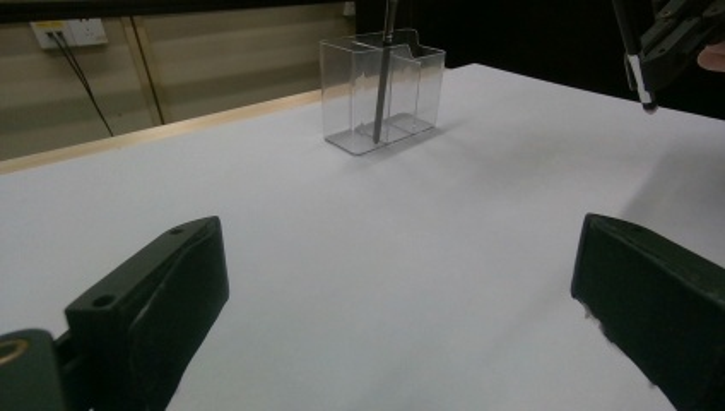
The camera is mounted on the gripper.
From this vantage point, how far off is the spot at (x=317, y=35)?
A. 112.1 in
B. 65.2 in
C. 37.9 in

B. 65.2 in

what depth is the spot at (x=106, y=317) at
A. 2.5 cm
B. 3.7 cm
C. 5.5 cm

C. 5.5 cm

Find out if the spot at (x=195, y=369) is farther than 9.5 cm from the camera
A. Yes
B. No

A. Yes

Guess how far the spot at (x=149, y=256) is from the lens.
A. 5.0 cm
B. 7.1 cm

B. 7.1 cm

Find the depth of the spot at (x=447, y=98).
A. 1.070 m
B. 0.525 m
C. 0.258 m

B. 0.525 m

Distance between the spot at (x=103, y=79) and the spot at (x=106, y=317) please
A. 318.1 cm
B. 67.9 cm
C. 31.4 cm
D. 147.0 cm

D. 147.0 cm

